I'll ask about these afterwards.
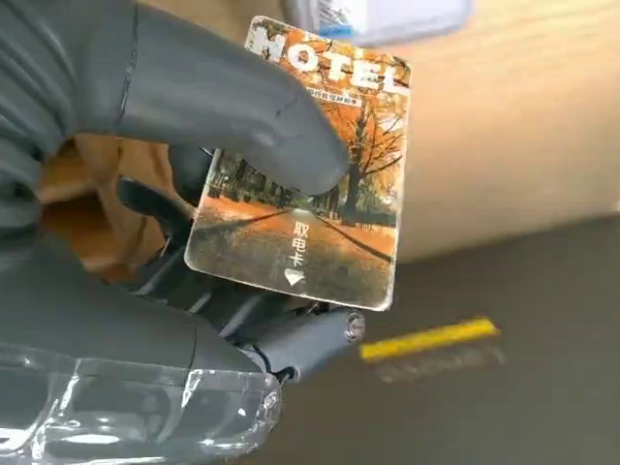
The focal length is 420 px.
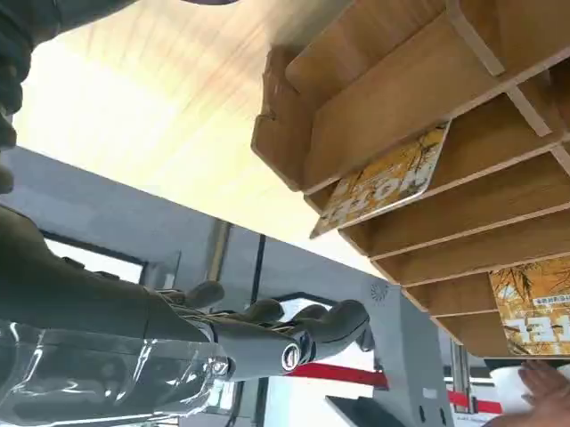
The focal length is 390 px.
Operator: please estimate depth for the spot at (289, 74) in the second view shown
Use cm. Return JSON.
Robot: {"answer_cm": 19.9}
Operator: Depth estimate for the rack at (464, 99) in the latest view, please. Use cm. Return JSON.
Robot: {"answer_cm": 12.3}
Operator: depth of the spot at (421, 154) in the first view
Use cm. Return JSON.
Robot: {"answer_cm": 27.3}
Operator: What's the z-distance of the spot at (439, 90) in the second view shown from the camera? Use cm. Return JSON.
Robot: {"answer_cm": 13.6}
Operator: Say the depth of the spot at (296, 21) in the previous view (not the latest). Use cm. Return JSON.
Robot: {"answer_cm": 20.8}
